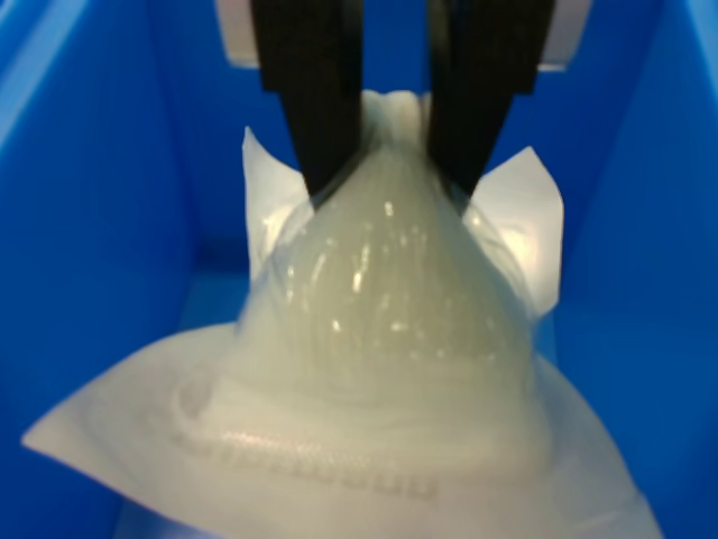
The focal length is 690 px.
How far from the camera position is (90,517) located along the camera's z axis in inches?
7.14

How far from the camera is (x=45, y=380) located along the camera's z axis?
0.15m

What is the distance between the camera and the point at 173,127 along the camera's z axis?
22.0 cm

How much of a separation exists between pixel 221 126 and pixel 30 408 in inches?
4.26

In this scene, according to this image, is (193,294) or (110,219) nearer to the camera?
(110,219)

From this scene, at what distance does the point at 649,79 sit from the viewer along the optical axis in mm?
191

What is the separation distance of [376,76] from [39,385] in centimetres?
12.2

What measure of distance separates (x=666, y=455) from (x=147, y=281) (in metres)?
0.15

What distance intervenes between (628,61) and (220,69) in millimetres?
117

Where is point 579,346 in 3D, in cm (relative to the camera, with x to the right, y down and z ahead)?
(7.0, 2.6, 22.6)

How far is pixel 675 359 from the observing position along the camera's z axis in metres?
0.16

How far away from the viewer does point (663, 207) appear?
6.83 inches

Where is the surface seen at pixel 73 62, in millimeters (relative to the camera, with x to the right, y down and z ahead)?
(-64, -46, 155)

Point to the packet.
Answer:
(393, 371)

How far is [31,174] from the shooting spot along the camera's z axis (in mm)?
141

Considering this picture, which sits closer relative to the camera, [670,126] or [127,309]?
[670,126]

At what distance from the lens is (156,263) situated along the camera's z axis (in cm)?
21.7

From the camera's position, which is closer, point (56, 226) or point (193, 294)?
point (56, 226)
